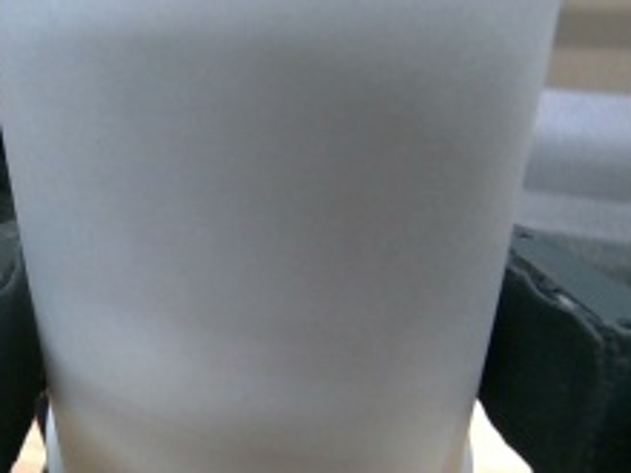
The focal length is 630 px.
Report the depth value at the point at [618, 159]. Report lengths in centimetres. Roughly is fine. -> approximately 188 centimetres
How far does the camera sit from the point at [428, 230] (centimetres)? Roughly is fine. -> approximately 6 centimetres
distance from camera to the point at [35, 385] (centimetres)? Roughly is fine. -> approximately 8 centimetres
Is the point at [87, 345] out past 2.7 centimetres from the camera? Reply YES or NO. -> YES
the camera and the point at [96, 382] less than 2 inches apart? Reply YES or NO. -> NO
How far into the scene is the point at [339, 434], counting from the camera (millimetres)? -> approximately 67 millimetres
